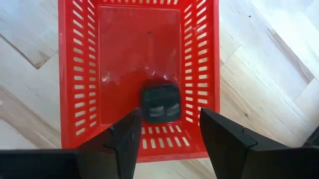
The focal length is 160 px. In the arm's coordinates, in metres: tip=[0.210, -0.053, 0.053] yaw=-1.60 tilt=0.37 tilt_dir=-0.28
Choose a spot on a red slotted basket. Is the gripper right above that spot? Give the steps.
Red slotted basket: at (79, 74)
Spot straight below the gripper: (164, 107)
Offset right in the picture ≈ -0.074 m
Offset up in the picture ≈ 0.031 m
Picture right, in the arm's axes = (cos(yaw), sin(yaw)) = (cos(-1.60), sin(-1.60)) = (-0.029, -1.000)
Picture up, in the arm's axes = (-sin(yaw), cos(yaw)) = (1.000, -0.029)
Move = offset right × picture right + offset up × picture up = -0.074 × (-0.029, -1.000) + 0.031 × (1.000, -0.029) = (0.033, 0.073) m
Target = tip + move = (0.210, -0.053) + (0.033, 0.073) = (0.243, 0.020) m
Length of the move = √(0.033² + 0.073²) = 0.080 m
Lined up (within 0.02 m)? 0.080 ≥ 0.02, so no
